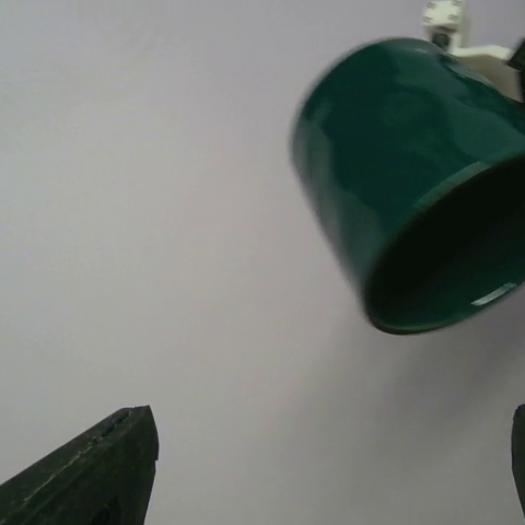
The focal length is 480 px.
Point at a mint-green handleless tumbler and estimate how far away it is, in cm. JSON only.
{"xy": [447, 186], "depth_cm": 13.1}
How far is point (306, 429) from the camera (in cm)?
47.2
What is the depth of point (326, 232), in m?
0.176
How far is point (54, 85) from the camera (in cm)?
42.8
